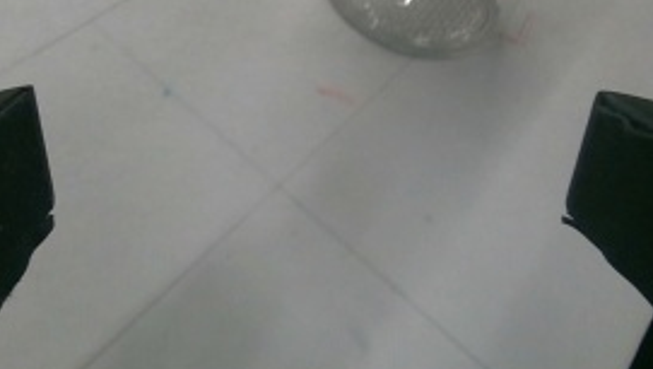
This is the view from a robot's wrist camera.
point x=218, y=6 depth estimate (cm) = 19
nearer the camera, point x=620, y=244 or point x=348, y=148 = point x=620, y=244
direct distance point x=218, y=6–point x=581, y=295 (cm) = 15
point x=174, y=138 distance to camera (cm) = 16
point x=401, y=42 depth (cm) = 19
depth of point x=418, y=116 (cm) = 18
